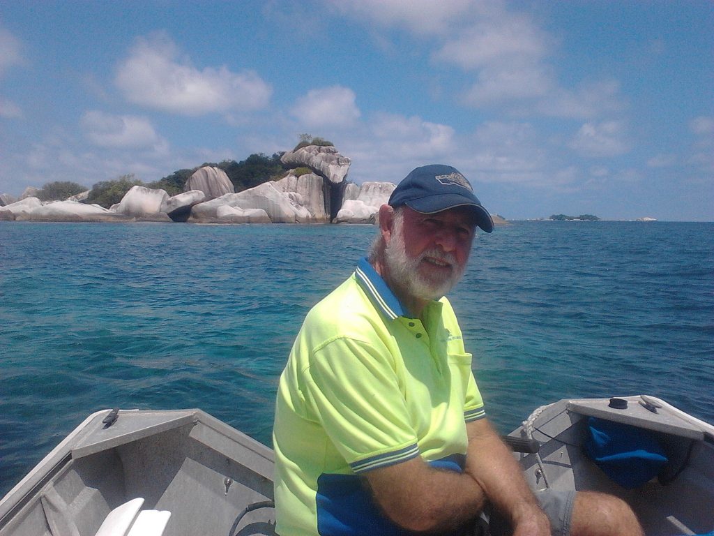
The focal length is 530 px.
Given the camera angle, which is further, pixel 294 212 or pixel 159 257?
pixel 294 212

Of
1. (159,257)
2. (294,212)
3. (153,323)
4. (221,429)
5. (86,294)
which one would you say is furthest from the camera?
(294,212)

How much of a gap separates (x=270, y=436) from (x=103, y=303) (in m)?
8.72

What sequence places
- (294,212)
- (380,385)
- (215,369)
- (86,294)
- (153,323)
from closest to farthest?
(380,385) → (215,369) → (153,323) → (86,294) → (294,212)

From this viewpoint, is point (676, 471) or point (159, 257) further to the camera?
point (159, 257)

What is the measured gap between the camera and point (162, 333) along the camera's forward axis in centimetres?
936

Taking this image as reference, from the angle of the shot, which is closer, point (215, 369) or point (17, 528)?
point (17, 528)

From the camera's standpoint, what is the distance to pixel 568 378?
6996mm

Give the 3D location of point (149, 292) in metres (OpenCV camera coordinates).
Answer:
(-5.52, 0.66, 14.07)

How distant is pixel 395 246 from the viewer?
191 centimetres

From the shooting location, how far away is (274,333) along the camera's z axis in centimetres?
948

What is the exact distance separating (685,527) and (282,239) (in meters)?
35.5

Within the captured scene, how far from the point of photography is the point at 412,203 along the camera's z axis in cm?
185

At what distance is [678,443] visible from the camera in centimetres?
312

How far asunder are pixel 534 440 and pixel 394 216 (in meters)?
1.42

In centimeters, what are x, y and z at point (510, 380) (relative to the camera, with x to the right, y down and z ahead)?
(198, 145, 682)

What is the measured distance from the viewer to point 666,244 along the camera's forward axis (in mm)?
40281

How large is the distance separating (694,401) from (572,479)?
3.95 metres

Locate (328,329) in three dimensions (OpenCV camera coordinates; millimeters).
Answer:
(-85, 185, 1586)

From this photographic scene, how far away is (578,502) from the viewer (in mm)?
2004

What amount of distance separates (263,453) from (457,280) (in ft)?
5.62

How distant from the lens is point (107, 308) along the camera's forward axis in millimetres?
11633

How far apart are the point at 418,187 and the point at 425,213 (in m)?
0.11
